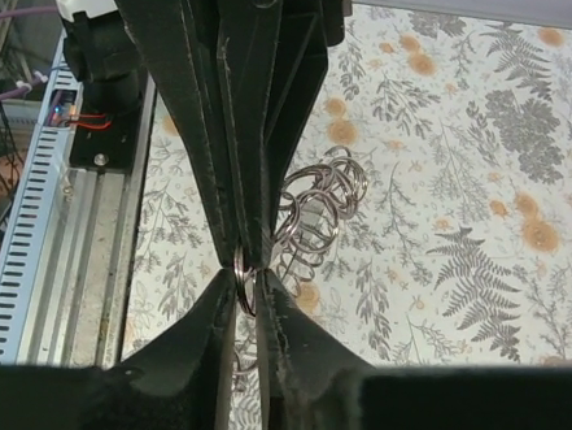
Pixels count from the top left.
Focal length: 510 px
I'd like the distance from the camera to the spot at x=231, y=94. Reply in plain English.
Measured from the camera, the spot at x=231, y=94 is 0.127 m away.
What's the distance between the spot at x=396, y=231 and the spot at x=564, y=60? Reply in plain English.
A straight line from the spot at x=396, y=231 to the spot at x=564, y=60 would be 0.431 m long.
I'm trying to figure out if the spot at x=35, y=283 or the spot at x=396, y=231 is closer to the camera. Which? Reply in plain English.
In the depth comparison of the spot at x=35, y=283 and the spot at x=396, y=231, the closer one is the spot at x=35, y=283.
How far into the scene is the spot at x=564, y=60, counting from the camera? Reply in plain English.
Relative to the camera, the spot at x=564, y=60 sits at a depth of 0.783 m.
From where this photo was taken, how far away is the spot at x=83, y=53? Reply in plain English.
The spot at x=83, y=53 lies at roughly 0.472 m from the camera.
